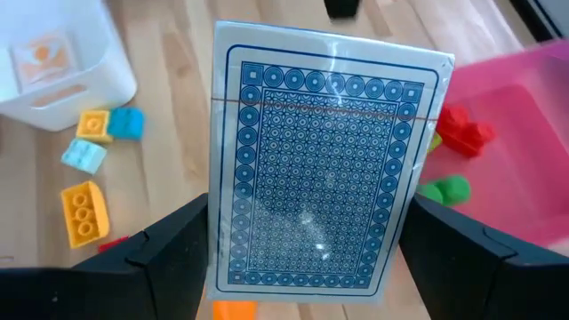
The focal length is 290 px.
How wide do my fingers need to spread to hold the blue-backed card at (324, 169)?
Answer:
Close to 6.4cm.
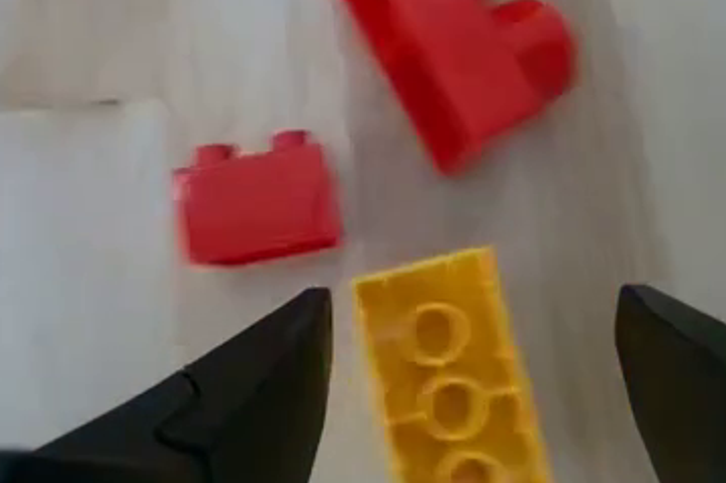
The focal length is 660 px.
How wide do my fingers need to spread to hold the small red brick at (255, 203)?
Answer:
Close to 2.1cm.
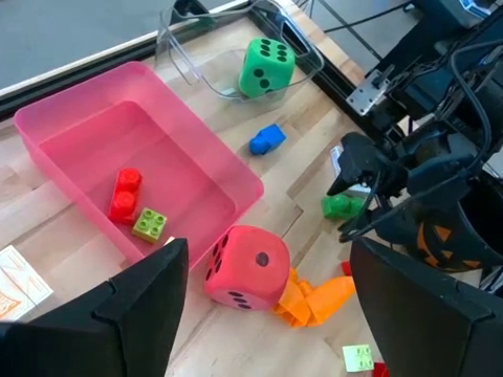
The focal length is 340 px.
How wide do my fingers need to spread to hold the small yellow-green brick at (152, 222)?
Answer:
Close to 3.3cm.
